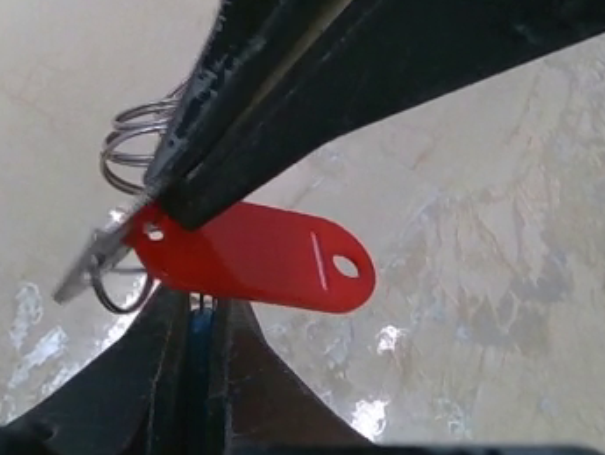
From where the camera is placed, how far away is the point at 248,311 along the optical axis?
12.2 cm

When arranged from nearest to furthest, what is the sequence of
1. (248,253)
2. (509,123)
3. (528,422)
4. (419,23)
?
(419,23), (248,253), (528,422), (509,123)

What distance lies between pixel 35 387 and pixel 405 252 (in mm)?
206

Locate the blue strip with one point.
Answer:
(192, 371)

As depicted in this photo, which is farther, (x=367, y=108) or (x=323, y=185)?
(x=323, y=185)

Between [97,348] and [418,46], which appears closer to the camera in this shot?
[418,46]

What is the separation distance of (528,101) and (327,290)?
0.382 meters

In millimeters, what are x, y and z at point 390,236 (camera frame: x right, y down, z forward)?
(48, 4, 391)

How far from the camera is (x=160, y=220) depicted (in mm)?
116

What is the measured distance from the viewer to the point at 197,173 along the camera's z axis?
10.5 centimetres

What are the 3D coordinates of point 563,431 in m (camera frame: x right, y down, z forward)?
(0.134, 0.104, 0.372)

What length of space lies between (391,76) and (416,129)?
36.0 cm

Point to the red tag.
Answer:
(258,257)

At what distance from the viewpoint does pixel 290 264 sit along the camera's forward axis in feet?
0.405

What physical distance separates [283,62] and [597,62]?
0.474 m

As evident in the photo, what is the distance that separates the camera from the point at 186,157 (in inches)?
4.09

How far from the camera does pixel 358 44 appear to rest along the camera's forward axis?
0.248 ft

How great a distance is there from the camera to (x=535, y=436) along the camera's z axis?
36.6 cm

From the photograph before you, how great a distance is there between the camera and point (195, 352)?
0.117 metres
